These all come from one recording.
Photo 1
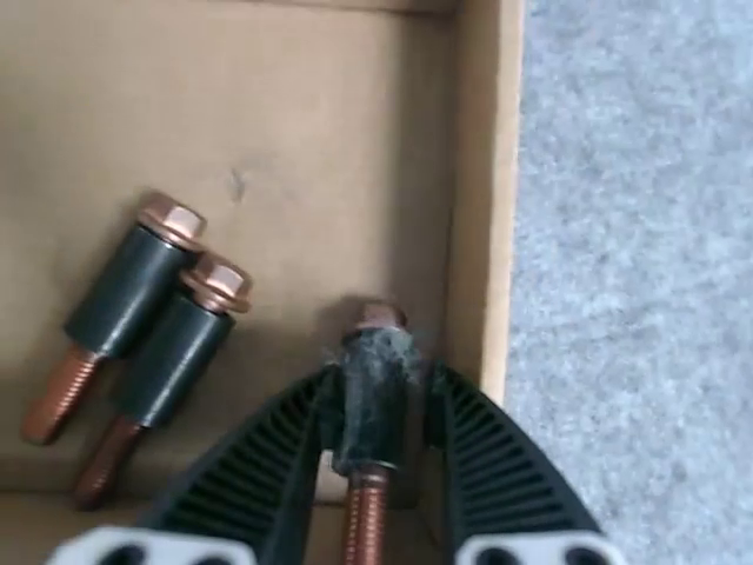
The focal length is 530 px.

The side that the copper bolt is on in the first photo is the left.
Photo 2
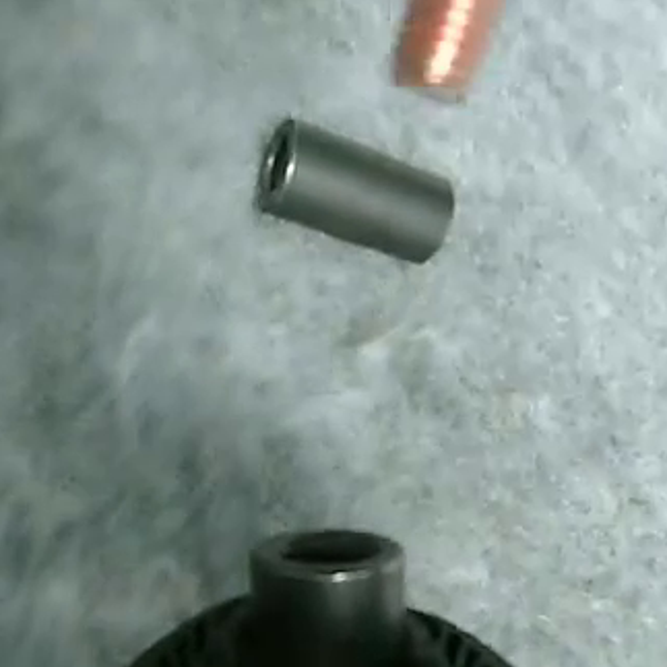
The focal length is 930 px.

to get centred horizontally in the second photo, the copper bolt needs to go left.
